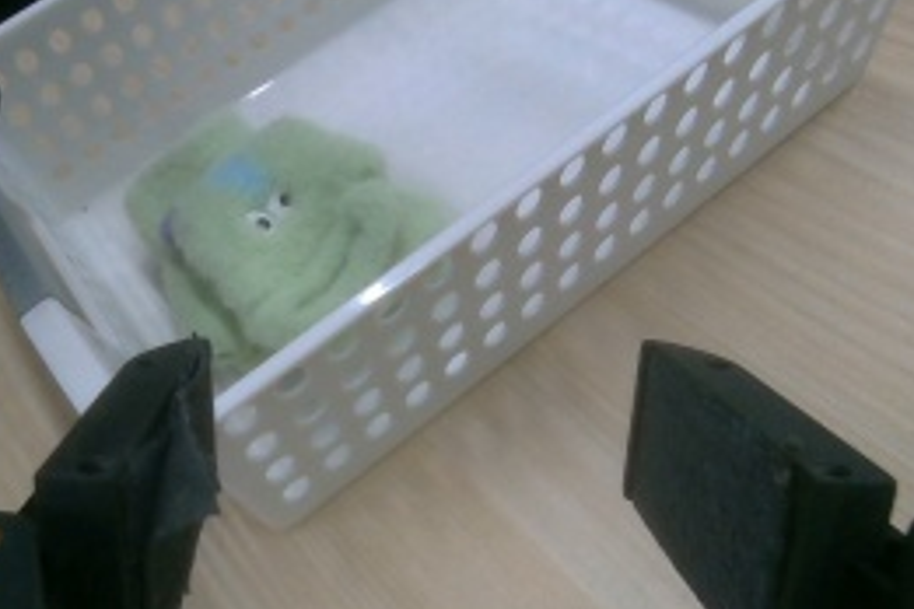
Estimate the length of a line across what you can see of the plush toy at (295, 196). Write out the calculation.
True span ≈ 8.8 cm
Endpoints: (166, 297), (366, 143)
Apparent span = √((366 - 166)² + (297 - 143)²) = 252 px
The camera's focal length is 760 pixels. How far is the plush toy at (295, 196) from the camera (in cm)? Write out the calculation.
Distance from the camera = focal length × true span / apparent span = 760 × 8.8 / 252 = 26.5 cm
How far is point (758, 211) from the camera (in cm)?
25.3
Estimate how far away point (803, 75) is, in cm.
23.6
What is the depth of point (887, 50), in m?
0.276
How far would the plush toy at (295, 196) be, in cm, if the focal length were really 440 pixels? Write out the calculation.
Distance from the camera = focal length × true span / apparent span = 440 × 8.8 / 252 = 15.4 cm
